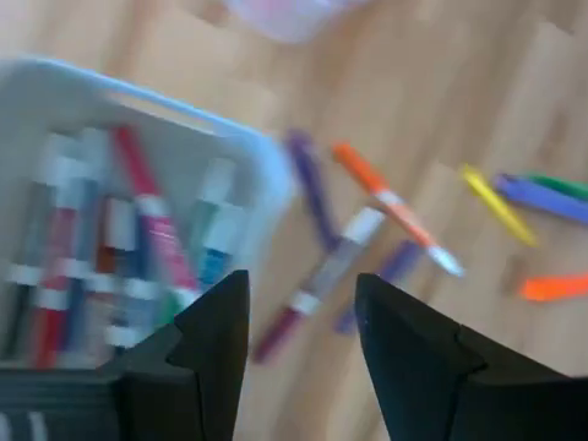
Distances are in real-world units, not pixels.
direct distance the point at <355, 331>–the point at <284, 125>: 6.1 inches
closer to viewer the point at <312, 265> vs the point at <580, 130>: the point at <312, 265>
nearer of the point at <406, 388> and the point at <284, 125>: the point at <406, 388>
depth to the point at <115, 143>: 9.0 inches
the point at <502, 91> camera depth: 12.4 inches
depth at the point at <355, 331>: 11.4 inches
